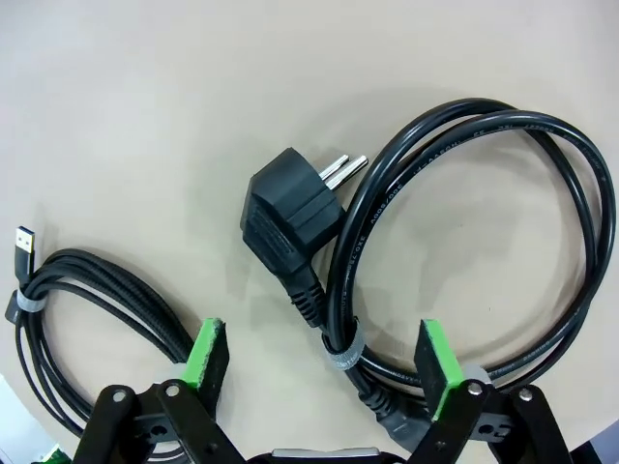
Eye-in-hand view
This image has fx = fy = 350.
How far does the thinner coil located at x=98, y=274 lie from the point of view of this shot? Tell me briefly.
About 15.4 cm from the camera.
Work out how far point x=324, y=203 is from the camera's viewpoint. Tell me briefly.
I'd say 11.5 cm.
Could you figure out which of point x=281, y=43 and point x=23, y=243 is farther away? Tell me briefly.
Point x=23, y=243, by depth.
